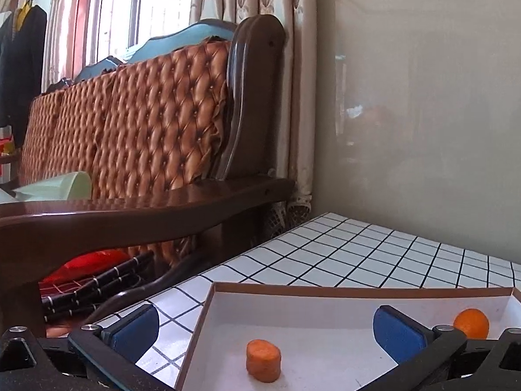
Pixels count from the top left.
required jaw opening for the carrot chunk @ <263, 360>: 3 centimetres.
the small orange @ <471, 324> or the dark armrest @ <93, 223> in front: The small orange.
